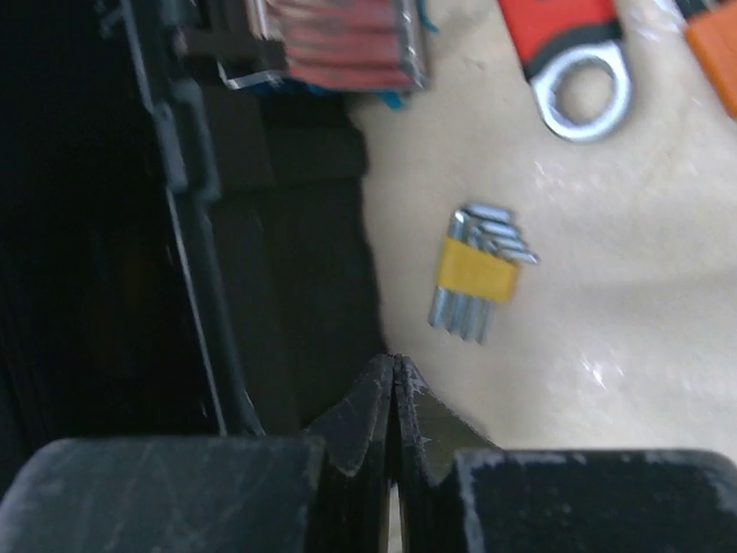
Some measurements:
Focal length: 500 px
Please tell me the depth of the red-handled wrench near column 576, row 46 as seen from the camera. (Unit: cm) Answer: Somewhere near 15.9 centimeters.
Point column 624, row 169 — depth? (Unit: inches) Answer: Roughly 6.6 inches from the viewpoint.
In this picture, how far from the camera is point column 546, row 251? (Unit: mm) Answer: Roughly 192 millimeters.
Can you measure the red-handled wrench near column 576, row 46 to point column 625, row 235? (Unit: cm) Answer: ~6.6 centimeters
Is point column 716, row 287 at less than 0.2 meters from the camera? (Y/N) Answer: Y
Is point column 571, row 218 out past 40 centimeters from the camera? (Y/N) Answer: N
